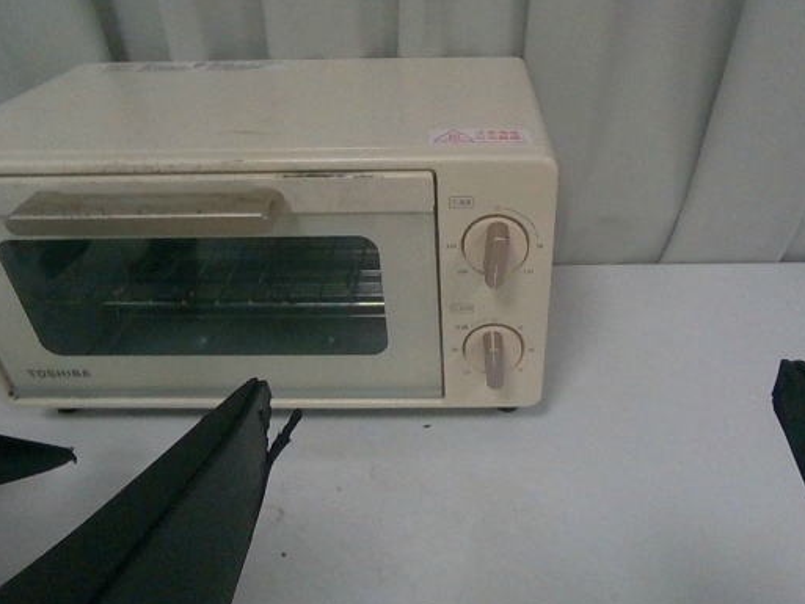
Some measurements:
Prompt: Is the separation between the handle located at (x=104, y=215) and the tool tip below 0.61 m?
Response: yep

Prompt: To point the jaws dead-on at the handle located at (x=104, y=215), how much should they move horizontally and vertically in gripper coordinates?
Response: left: 0.178 m, down: 0.072 m

